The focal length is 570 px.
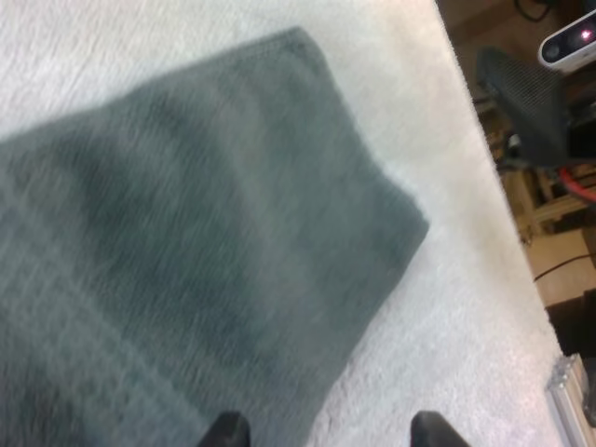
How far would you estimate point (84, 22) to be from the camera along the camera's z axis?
0.143 m
